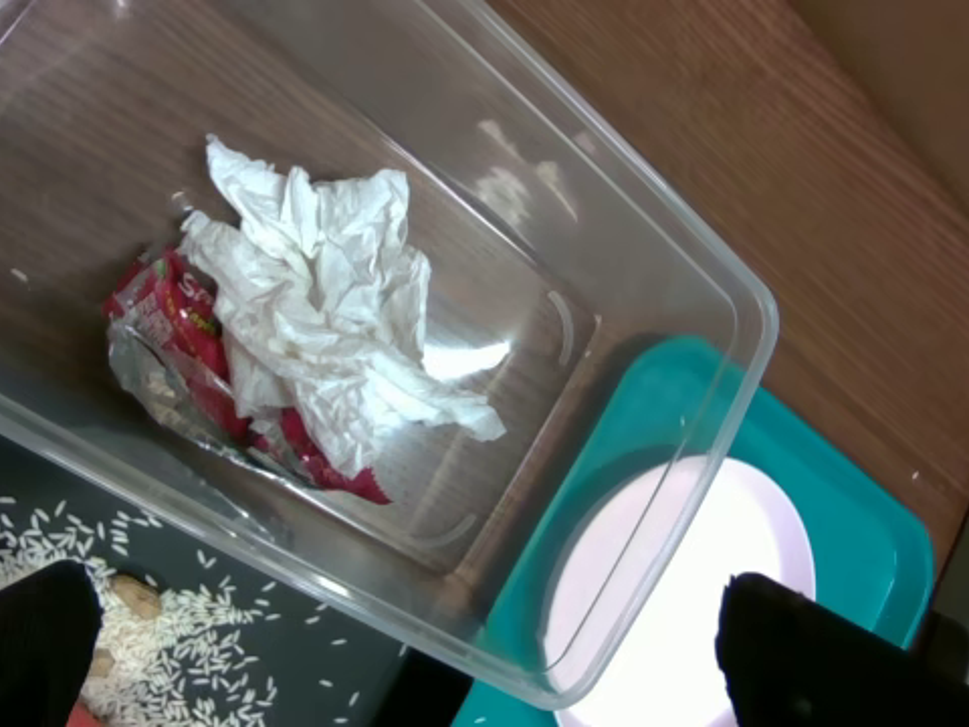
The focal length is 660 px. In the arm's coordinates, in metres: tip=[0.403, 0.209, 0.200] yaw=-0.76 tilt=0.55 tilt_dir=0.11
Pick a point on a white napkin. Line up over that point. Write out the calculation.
White napkin: pixel (319, 273)
Spot straight below the gripper: (243, 431)
Gap right in the picture ≈ 0.031 m
Gap up in the picture ≈ 0.064 m
Picture right, in the arm's axes = (cos(yaw), sin(yaw)) = (cos(-0.76), sin(-0.76)) = (0.725, -0.689)
Picture up, in the arm's axes = (-sin(yaw), cos(yaw)) = (0.689, 0.725)
Move = gap right × picture right + gap up × picture up = 0.031 × (0.725, -0.689) + 0.064 × (0.689, 0.725) = (0.067, 0.025) m
New position = tip + move = (0.403, 0.209) + (0.067, 0.025) = (0.470, 0.234) m
Distance to move = √(0.067² + 0.025²) = 0.072 m
Lined up before moving (within 0.02 m)? 0.072 ≥ 0.02, so no
